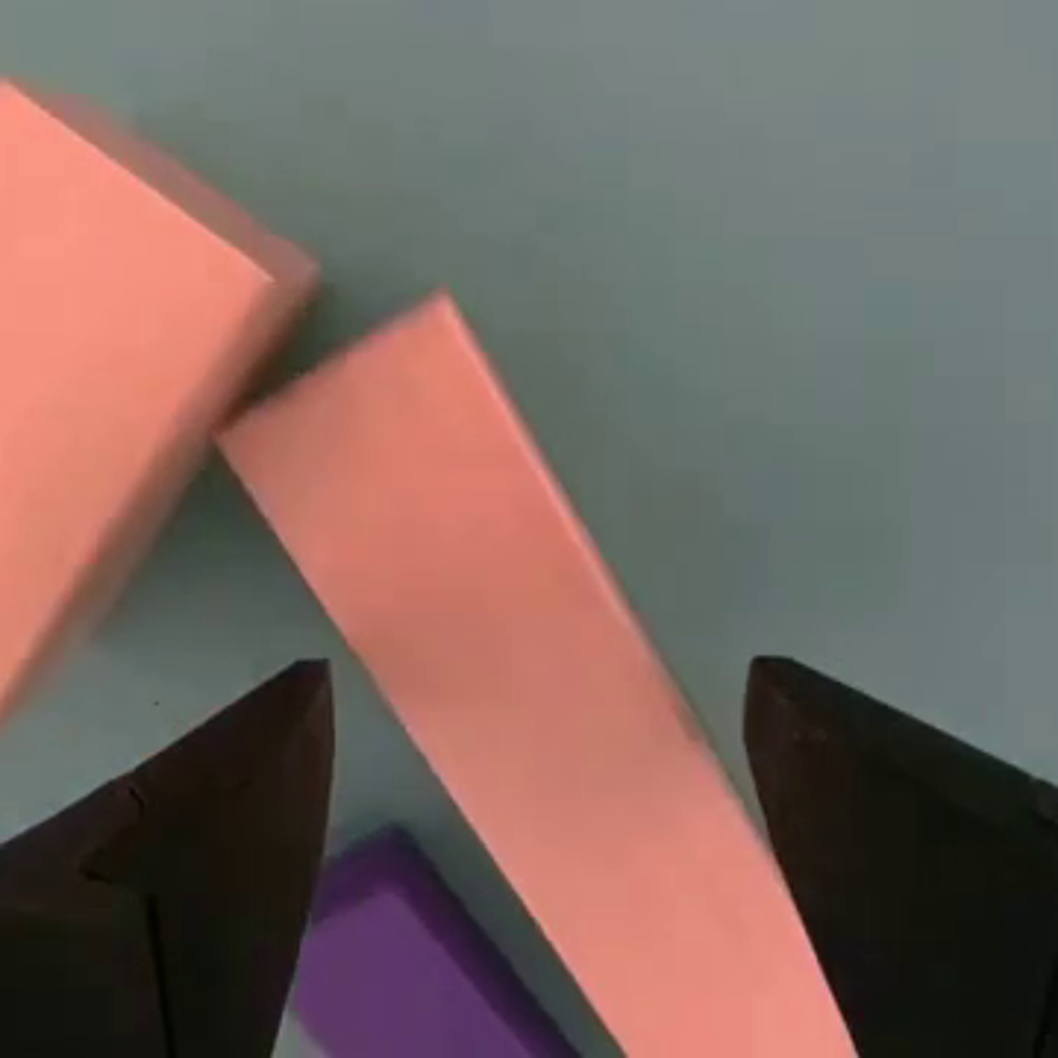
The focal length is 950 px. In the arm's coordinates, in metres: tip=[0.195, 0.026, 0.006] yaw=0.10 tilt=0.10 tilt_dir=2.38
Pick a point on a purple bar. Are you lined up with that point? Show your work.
Purple bar: pixel (412, 994)
Where the gripper would land: (535, 694)
Offset right in the image ≈ -0.014 m
Offset up in the image ≈ -0.044 m
Image right, in the arm's axes = (cos(yaw), sin(yaw)) = (cos(0.10), sin(0.10)) = (0.995, 0.100)
Image up, in the arm's axes = (-sin(yaw), cos(yaw)) = (-0.100, 0.995)
Move = offset right × image right + offset up × image up = -0.014 × (0.995, 0.100) + (-0.044) × (-0.100, 0.995) = (-0.010, -0.045) m
Goal = tip + move = (0.195, 0.026) + (-0.010, -0.045) = (0.185, -0.019) m
Distance to move = √((-0.010)² + (-0.045)²) = 0.046 m
Lined up (within 0.02 m)? 0.046 ≥ 0.02, so no
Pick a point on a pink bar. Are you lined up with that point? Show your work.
Pink bar: pixel (386, 456)
Where the gripper would land: (535, 694)
Offset right in the image ≈ -0.015 m
Offset up in the image ≈ 0.029 m
Image right, in the arm's axes = (cos(yaw), sin(yaw)) = (cos(0.10), sin(0.10)) = (0.995, 0.100)
Image up, in the arm's axes = (-sin(yaw), cos(yaw)) = (-0.100, 0.995)
Move = offset right × image right + offset up × image up = -0.015 × (0.995, 0.100) + 0.029 × (-0.100, 0.995) = (-0.018, 0.027) m
Goal = tip + move = (0.195, 0.026) + (-0.018, 0.027) = (0.177, 0.053) m
Distance to move = √((-0.018)² + 0.027²) = 0.032 m
Lined up (within 0.02 m)? 0.032 ≥ 0.02, so no
